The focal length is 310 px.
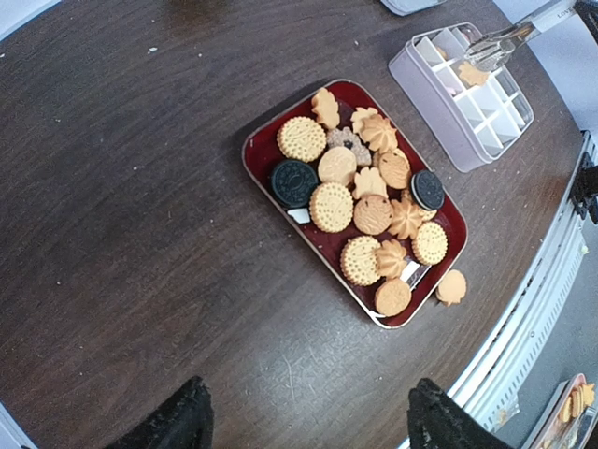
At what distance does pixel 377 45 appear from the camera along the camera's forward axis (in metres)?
0.368

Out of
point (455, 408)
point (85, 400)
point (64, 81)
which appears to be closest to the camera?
point (455, 408)

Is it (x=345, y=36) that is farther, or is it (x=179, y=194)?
(x=345, y=36)

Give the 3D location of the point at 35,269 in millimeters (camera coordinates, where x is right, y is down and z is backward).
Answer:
(-256, 33, -219)

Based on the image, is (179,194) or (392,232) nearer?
(179,194)

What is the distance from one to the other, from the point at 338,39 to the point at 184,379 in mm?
421

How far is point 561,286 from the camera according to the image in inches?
16.75

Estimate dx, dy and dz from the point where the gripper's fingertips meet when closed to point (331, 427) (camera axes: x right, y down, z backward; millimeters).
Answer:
(24, 145, -189)

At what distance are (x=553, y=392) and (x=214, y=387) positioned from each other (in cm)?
56.6

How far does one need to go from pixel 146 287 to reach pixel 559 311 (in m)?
0.613

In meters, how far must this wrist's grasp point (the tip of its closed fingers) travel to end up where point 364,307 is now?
0.202

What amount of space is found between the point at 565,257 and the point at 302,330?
504 mm

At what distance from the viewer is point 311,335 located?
29.0cm

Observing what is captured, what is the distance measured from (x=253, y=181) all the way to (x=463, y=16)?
535mm

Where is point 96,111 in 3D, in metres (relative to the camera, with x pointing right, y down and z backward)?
(-0.213, -0.124, -0.254)

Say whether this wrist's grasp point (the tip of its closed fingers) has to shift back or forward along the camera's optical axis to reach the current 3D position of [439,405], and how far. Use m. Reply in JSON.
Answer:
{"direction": "back", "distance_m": 0.021}

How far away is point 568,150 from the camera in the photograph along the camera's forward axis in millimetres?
504

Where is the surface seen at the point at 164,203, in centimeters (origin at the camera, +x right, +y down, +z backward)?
(-12.9, -2.8, -26.7)

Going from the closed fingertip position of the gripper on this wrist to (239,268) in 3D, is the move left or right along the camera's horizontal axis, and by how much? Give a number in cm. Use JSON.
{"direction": "left", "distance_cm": 6.2}

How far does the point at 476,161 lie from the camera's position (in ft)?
1.124

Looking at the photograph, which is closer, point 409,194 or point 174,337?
point 174,337

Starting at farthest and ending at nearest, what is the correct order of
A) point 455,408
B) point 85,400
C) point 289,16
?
point 289,16 > point 85,400 > point 455,408

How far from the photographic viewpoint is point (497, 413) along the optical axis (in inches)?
13.71

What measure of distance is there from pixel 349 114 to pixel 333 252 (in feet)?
0.507

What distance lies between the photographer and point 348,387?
29.4 cm

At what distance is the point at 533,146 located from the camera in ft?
1.479

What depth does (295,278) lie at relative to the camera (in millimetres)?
294
